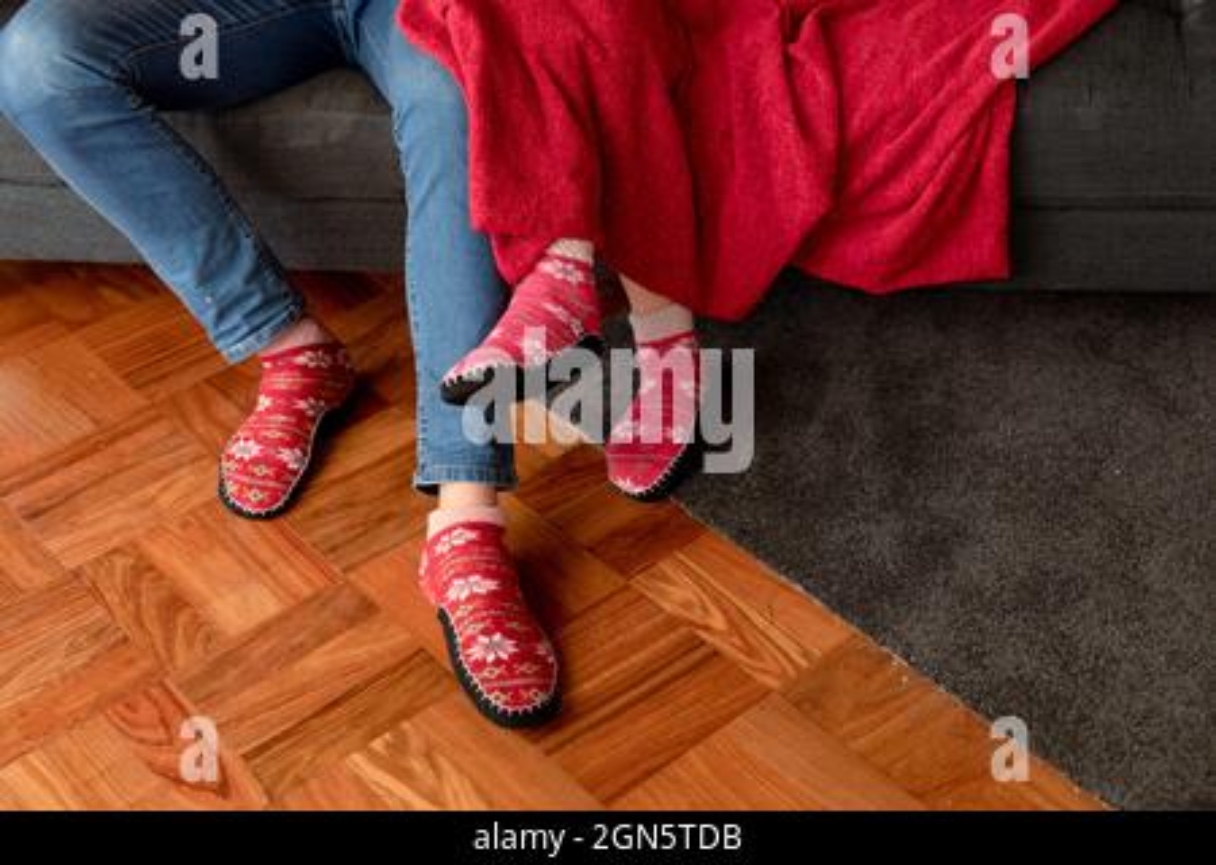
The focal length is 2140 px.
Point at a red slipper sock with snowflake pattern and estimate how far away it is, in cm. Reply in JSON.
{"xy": [487, 620], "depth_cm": 238.7}
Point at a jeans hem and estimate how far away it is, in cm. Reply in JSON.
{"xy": [263, 333], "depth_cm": 264.4}
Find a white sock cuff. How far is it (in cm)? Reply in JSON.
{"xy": [460, 517], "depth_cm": 245.3}
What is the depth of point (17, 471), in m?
2.740
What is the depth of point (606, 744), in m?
2.338
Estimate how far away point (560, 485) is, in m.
2.669
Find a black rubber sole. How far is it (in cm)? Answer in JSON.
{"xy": [522, 374], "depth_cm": 233.4}
